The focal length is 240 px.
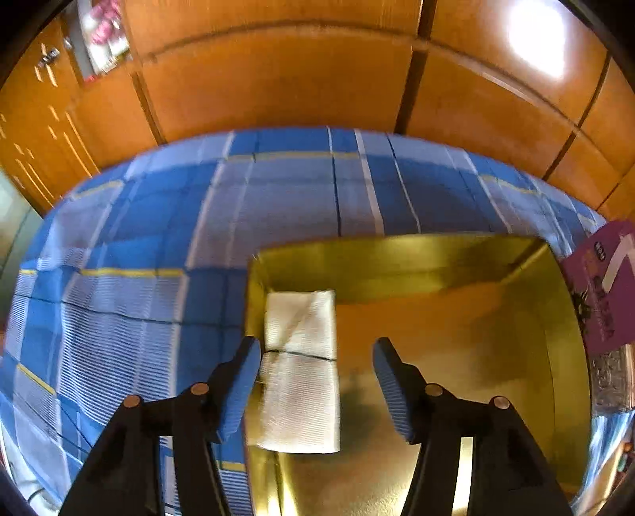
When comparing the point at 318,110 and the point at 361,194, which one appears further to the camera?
the point at 318,110

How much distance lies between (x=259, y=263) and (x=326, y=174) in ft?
0.505

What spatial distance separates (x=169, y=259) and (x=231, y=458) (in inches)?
7.19

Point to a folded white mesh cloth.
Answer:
[300,369]

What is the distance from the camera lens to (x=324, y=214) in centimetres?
22.6

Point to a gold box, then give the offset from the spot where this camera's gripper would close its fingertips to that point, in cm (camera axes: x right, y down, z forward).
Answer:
(457,357), offset (11.5, 3.1, 3.5)

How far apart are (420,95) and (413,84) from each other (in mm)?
20

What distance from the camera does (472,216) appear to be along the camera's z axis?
0.233m

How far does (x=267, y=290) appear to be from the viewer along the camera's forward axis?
160 mm

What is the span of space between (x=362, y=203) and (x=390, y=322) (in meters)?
0.121

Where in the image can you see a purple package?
[603,286]

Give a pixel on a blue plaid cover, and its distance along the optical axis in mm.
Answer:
[159, 238], 216 mm

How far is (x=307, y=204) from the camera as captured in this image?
23.3cm

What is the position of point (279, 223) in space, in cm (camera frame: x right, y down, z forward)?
(-3.3, -5.0, 22.2)

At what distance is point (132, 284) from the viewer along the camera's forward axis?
19.1cm

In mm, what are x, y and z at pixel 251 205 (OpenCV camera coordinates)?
(-64, -72, 233)

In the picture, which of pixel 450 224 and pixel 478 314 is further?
pixel 450 224

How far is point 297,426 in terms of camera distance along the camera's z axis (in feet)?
0.373

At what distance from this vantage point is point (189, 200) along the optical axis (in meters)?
0.239

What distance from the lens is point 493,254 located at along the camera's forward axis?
0.185 m

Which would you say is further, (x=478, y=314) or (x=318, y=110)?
(x=318, y=110)
